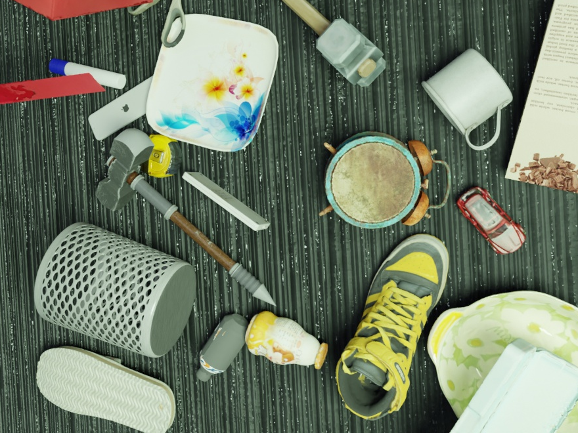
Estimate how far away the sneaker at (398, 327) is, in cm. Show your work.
Edge pixels: (423, 234), (360, 417)
Physical size parallel to the image plane ≈ 23.8 cm
Size in pixels = sqrt((423 - 360)^2 + (417 - 234)^2) = 194 px
Focal length ≈ 600 px
Distance = focal length * physical size / size in pixels = 600 * 23.8 / 194 = 73.6 cm
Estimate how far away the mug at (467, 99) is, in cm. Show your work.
Edge pixels: (442, 68), (498, 137)
Physical size parallel to the image plane ≈ 10.5 cm
Size in pixels = sqrt((498 - 442)^2 + (137 - 68)^2) = 89 px
Distance = focal length * physical size / size in pixels = 600 * 10.5 / 89 = 70.8 cm
